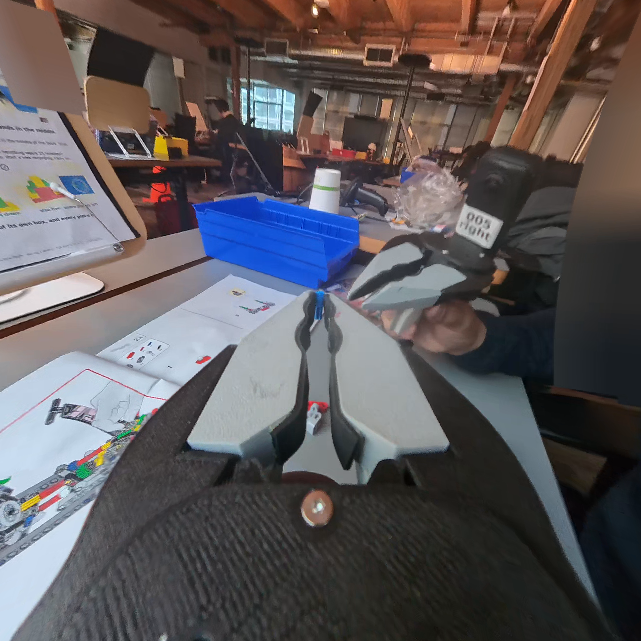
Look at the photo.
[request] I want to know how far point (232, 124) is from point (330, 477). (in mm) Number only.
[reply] 4691
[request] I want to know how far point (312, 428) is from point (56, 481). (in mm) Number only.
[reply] 183
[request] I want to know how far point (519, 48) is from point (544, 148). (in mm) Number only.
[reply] 1906
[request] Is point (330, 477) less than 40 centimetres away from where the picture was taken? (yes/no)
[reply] Yes
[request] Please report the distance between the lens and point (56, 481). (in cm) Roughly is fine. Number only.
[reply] 18
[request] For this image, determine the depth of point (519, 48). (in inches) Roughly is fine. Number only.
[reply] 188
